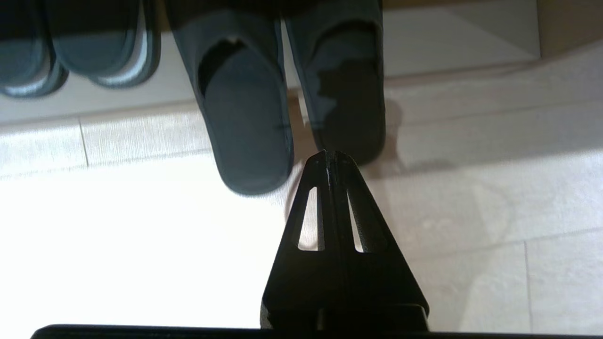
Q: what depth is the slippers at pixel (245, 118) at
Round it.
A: Approximately 33 centimetres.
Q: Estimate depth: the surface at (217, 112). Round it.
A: Looks like 33 centimetres.
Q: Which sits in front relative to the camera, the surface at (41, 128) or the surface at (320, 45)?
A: The surface at (320, 45), I think.
